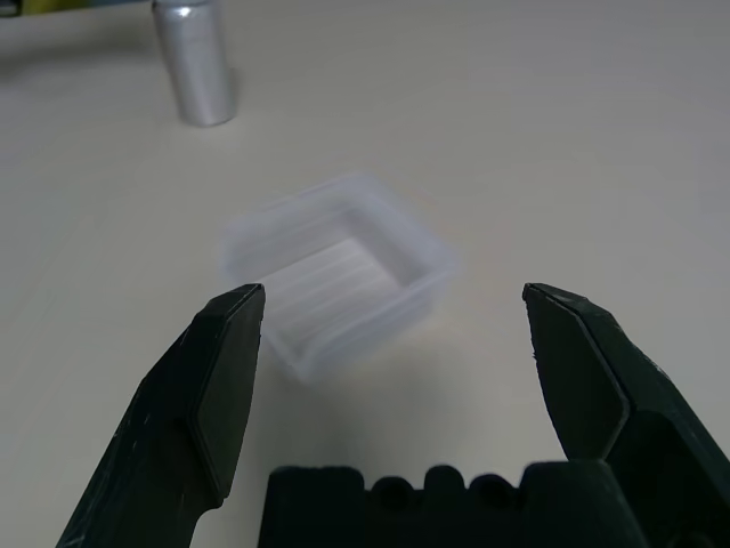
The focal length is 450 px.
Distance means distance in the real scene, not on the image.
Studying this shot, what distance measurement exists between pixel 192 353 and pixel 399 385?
0.577ft

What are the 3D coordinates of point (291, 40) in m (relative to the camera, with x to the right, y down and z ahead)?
(-0.088, -0.330, 0.626)

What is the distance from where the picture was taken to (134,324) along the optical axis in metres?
0.273

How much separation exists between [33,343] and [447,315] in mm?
248

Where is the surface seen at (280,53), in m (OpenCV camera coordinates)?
(-0.099, -0.295, 0.592)

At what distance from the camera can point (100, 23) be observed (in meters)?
0.662

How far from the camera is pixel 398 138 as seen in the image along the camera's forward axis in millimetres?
437

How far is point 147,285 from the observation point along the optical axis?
11.65 inches

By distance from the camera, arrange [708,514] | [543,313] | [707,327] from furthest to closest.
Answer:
[707,327], [543,313], [708,514]

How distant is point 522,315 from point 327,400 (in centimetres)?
13.6

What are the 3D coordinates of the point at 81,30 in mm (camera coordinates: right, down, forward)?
(-393, -353, 640)

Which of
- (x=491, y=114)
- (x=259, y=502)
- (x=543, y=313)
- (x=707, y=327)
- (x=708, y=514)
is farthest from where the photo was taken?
(x=491, y=114)

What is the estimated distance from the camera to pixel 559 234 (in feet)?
1.116

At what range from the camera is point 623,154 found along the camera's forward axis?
0.427 metres

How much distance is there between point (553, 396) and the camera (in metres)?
0.104

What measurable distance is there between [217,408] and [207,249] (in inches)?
9.99

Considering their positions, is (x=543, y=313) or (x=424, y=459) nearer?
(x=543, y=313)

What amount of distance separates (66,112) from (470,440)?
497mm

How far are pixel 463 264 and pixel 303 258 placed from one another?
11.2cm

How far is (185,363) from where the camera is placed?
0.279 ft

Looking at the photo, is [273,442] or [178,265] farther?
[178,265]

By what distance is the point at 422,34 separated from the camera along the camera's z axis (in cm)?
65.7
